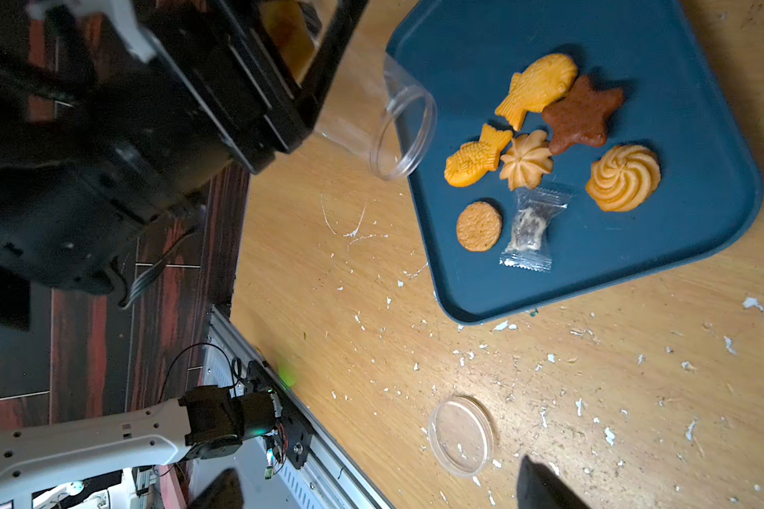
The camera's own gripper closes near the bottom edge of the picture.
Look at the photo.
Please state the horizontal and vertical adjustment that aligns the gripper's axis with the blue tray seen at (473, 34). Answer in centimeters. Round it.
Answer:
Right by 9 cm, up by 14 cm.
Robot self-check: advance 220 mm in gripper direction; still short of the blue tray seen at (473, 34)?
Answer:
Yes.
